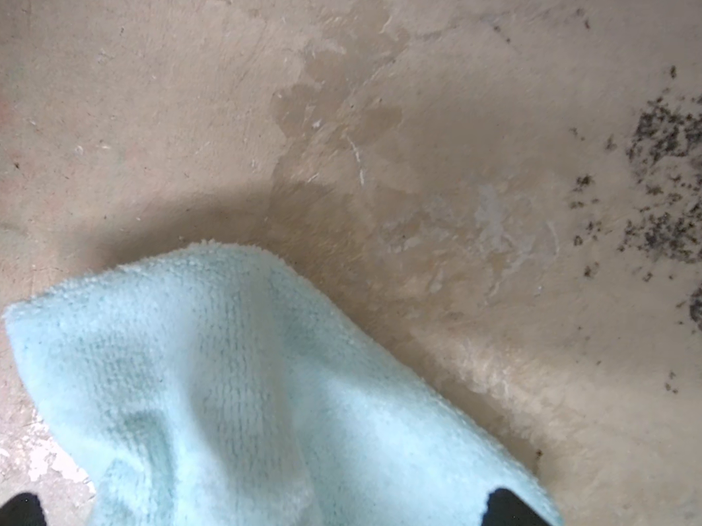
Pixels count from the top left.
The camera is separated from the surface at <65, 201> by 159 millimeters.
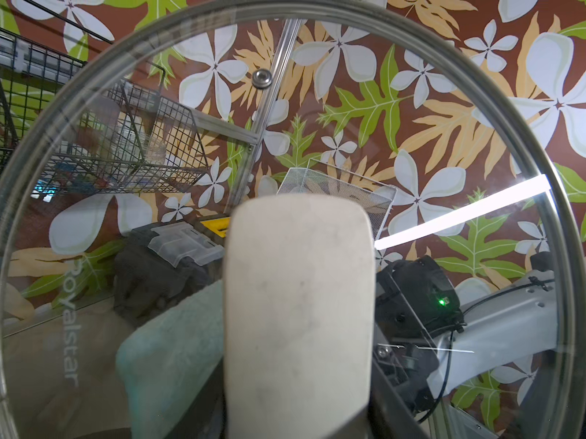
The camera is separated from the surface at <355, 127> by 663 millimeters.
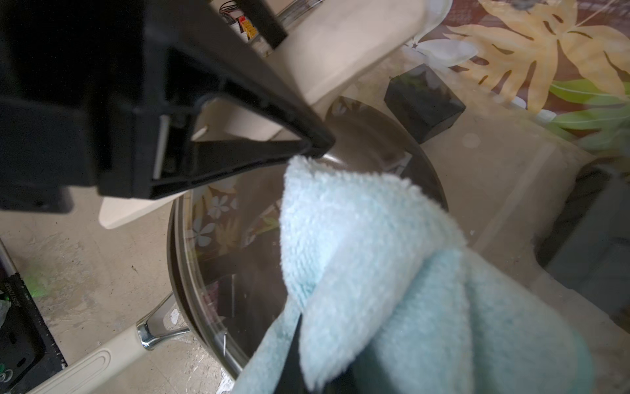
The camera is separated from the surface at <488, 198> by 334 millimeters.
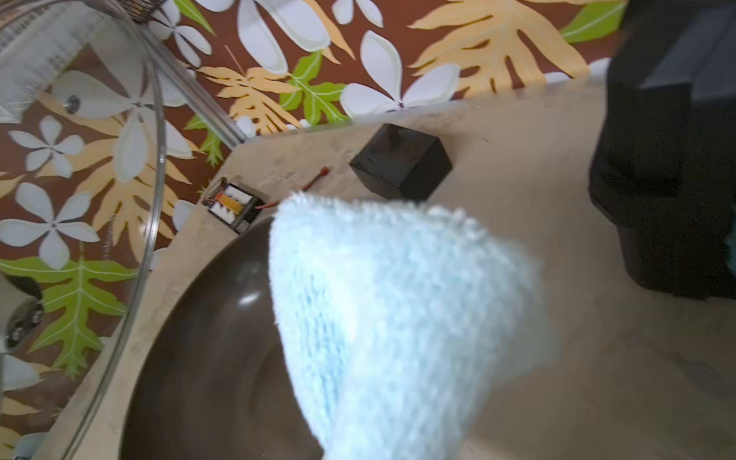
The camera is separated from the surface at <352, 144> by 597 millimeters.
